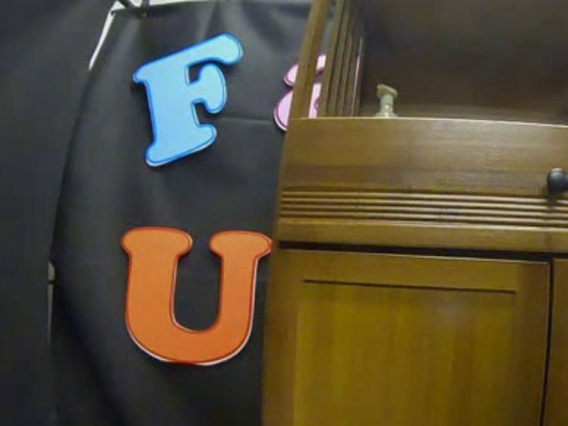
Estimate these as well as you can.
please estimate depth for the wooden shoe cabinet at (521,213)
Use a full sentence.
The wooden shoe cabinet at (521,213) appears at a camera distance of 38.3 centimetres.
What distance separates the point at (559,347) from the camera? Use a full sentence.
The distance between the lens and the point at (559,347) is 35.6 centimetres.
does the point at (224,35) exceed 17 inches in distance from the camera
yes
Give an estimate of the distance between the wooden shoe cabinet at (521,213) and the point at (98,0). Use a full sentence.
The direct distance between the wooden shoe cabinet at (521,213) and the point at (98,0) works out to 114.1 centimetres.
